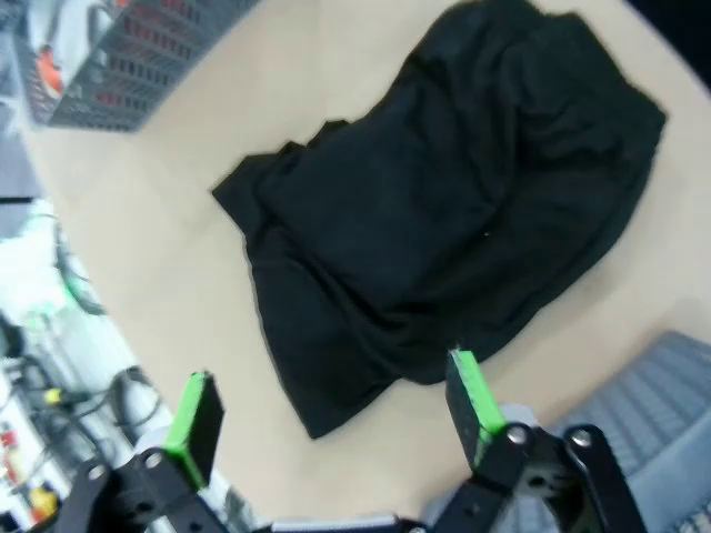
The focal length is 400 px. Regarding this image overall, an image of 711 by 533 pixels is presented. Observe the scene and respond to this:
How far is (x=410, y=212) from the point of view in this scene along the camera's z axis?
0.888ft

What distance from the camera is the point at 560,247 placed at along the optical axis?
25.1cm

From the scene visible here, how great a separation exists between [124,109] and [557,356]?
1.442 feet

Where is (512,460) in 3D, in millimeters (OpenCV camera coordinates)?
(37, 44, 85)

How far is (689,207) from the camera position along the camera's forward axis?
0.240m

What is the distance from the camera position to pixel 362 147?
10.73 inches

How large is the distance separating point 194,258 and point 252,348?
0.102m

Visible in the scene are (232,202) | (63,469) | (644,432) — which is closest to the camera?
(644,432)

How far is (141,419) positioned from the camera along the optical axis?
1.943ft

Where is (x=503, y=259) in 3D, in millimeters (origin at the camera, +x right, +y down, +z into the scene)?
(102, -12, 269)

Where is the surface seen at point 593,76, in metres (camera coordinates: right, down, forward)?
(0.152, -0.129, 0.206)

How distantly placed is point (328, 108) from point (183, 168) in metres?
0.154

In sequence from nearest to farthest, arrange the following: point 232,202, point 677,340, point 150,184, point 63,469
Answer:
1. point 677,340
2. point 232,202
3. point 150,184
4. point 63,469

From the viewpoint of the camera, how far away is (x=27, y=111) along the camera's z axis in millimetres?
255

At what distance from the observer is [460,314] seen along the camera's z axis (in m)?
0.278

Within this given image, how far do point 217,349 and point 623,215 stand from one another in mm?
358

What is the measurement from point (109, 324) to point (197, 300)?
357 mm

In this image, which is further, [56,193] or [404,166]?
[56,193]

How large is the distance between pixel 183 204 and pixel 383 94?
0.211 meters

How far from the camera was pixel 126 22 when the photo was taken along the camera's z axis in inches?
9.07

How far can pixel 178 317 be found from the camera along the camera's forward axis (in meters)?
0.377

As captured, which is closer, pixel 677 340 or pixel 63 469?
pixel 677 340

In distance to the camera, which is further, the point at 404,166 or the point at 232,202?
the point at 232,202
